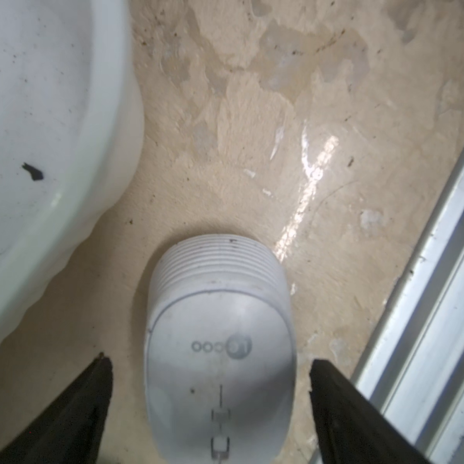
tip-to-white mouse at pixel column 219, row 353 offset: 0.1cm right, 1.8cm up, 0.7cm back.
